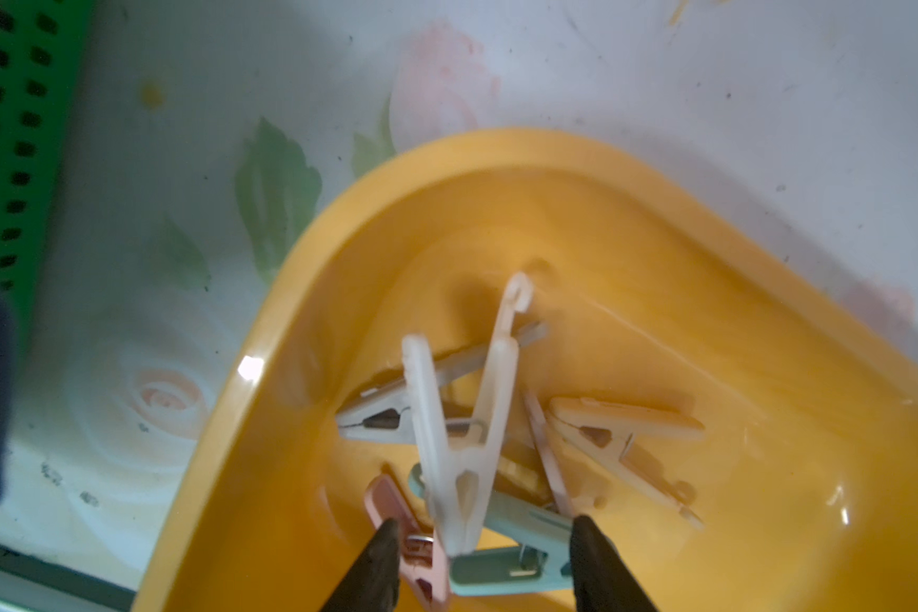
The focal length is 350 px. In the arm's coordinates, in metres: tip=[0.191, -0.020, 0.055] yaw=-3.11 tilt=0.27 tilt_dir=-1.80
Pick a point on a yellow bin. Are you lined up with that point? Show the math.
Yellow bin: pixel (840, 475)
Spot straight below the gripper: (486, 514)
Offset right in the picture ≈ 0.152 m
Offset up in the picture ≈ -0.016 m (measured in the arm's xy plane; from this camera angle, the point appears above the landing spot)
Picture right, in the arm's axes = (cos(yaw), sin(yaw)) = (cos(-3.11), sin(-3.11)) = (-1.000, -0.032)
Picture up, in the arm's axes = (-sin(yaw), cos(yaw)) = (0.032, -1.000)
Move = offset right · picture right + offset up · picture up = 0.152 · (-1.000, -0.032) + (-0.016) · (0.032, -1.000) = (-0.153, 0.011) m
Goal = tip + move = (0.191, -0.020) + (-0.153, 0.011) = (0.038, -0.009) m
Distance to move = √((-0.153)² + 0.011²) = 0.153 m
Lined up (within 0.02 m)? 0.153 ≥ 0.02, so no
